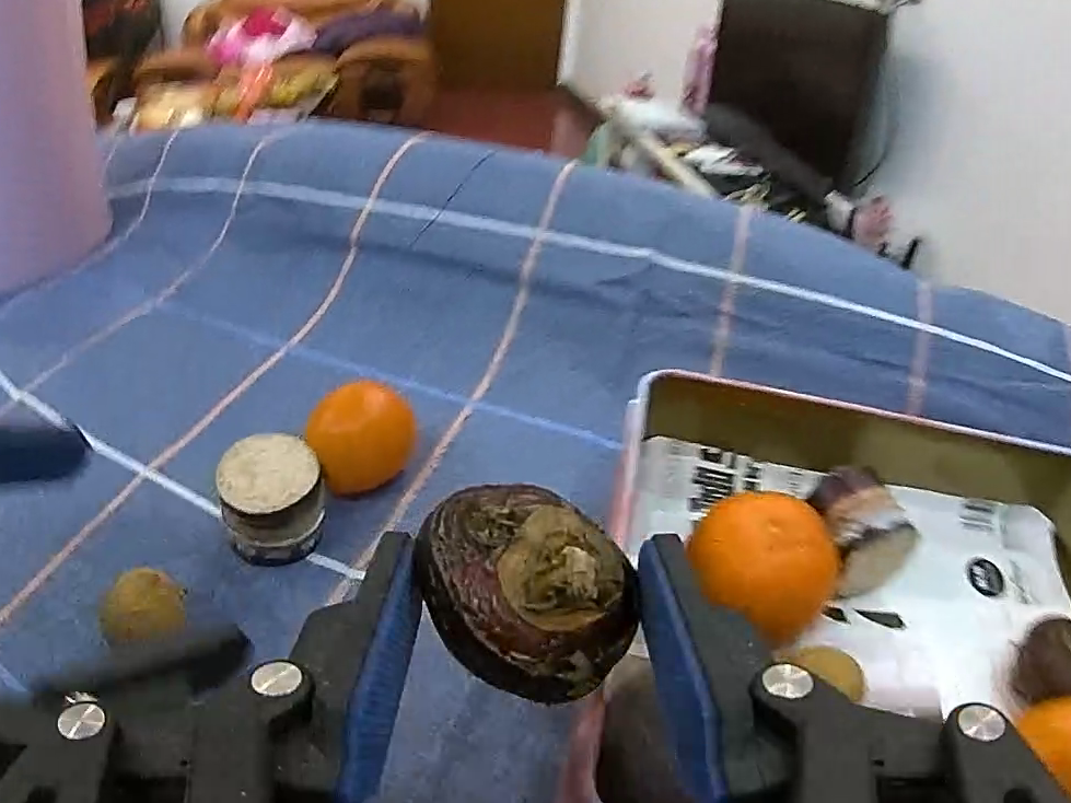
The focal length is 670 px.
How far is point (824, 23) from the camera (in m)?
1.31
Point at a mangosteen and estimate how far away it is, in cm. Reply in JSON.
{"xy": [526, 593], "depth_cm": 10.2}
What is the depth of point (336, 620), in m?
0.09
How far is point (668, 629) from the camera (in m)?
0.09
